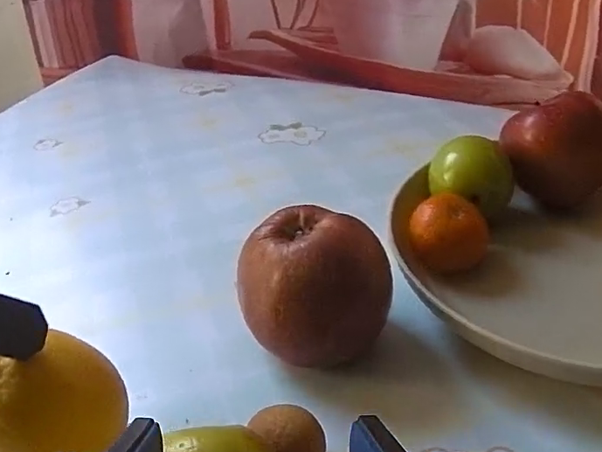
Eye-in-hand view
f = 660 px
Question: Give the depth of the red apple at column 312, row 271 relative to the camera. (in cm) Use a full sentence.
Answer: The red apple at column 312, row 271 is at a depth of 24.1 cm.

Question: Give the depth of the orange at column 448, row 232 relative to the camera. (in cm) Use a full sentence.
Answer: The orange at column 448, row 232 is at a depth of 28.7 cm.

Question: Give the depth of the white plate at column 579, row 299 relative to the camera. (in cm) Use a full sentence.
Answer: The white plate at column 579, row 299 is at a depth of 27.6 cm.

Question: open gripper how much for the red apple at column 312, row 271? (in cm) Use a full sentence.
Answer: In reality, the red apple at column 312, row 271 is 6.2 cm wide.

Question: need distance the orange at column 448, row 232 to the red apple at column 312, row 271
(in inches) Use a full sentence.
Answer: The segment joining the orange at column 448, row 232 and the red apple at column 312, row 271 has a length of 3.3 in.

